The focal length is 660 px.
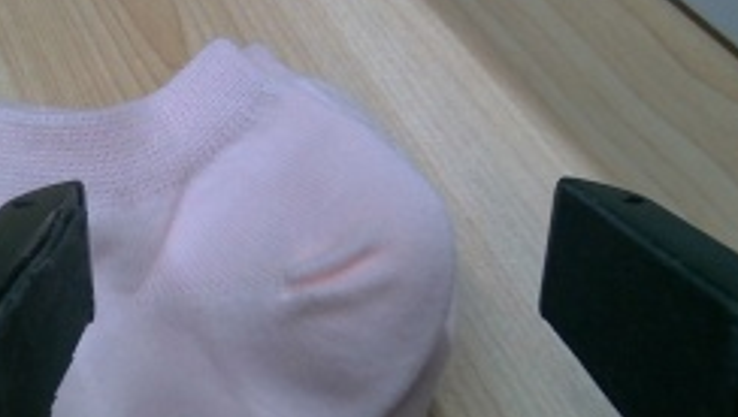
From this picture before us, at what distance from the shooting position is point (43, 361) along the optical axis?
7.1 centimetres

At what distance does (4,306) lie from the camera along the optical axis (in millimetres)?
61

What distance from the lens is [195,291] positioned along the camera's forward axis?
0.124 m

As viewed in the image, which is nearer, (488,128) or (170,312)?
(170,312)

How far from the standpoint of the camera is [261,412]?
123 millimetres

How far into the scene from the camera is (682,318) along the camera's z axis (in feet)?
0.246

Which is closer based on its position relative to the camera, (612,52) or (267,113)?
(267,113)

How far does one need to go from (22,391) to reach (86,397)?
0.044 metres

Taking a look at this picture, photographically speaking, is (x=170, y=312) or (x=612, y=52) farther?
(x=612, y=52)

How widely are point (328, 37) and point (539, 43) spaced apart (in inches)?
2.09

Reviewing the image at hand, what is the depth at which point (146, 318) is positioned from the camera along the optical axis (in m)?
0.117

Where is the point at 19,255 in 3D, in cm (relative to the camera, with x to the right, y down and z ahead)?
(-3.8, 0.5, 6.7)

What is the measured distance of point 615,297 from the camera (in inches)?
3.31

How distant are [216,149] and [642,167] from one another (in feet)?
0.319

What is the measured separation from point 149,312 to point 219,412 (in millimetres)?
23

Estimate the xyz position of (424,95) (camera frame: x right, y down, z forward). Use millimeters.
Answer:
(13, -28, 162)

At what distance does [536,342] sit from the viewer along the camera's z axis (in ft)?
0.467
